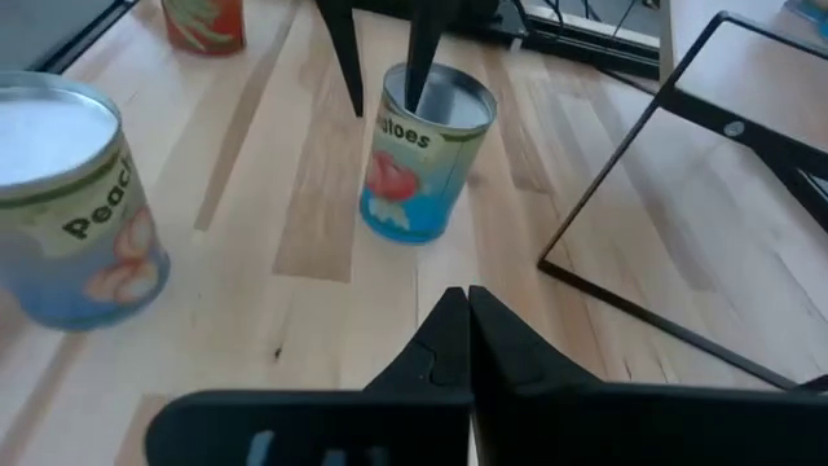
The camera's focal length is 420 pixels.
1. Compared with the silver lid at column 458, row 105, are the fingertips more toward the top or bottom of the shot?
Bottom.
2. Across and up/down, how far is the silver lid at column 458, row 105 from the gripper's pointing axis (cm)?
Right: 1.2 cm and up: 4.1 cm.
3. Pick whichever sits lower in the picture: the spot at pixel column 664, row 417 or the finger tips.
The spot at pixel column 664, row 417.
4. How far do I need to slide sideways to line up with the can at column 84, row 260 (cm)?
Left: 15.2 cm.
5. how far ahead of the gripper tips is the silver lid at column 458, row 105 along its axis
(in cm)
Approximately 15.8 cm.
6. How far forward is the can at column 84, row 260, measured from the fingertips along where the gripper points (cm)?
Approximately 6.5 cm.
